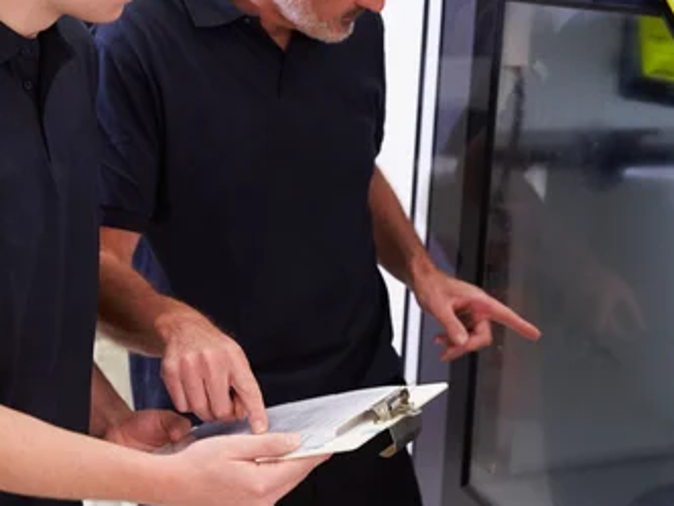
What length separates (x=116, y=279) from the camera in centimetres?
177

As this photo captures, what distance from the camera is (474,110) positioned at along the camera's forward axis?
2125 mm

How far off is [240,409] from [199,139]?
0.37 m

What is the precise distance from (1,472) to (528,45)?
1.01 metres

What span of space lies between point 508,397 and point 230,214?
575mm

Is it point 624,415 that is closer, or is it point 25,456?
point 25,456

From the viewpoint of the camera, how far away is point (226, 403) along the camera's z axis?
1644 mm

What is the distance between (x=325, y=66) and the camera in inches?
75.8

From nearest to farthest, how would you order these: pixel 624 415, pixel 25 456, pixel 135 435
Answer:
1. pixel 25 456
2. pixel 135 435
3. pixel 624 415

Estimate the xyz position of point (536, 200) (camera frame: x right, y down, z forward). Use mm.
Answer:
(280, -74, 2084)

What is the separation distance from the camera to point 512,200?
2117 mm

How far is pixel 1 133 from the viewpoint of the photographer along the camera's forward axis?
139 cm

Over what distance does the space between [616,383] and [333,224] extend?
44 cm

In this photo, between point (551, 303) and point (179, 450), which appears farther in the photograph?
point (551, 303)

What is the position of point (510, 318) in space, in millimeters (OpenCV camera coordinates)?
(236, 88, 2027)

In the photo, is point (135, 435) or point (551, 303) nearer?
point (135, 435)

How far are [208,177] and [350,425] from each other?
49 centimetres

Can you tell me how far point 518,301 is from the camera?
215 centimetres

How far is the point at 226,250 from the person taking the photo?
1.88 meters

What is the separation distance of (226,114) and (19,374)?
0.52 metres

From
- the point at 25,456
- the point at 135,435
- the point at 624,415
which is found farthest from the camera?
the point at 624,415

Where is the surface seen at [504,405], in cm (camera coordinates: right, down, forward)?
(25, 22, 221)

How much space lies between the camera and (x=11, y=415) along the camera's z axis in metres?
1.35
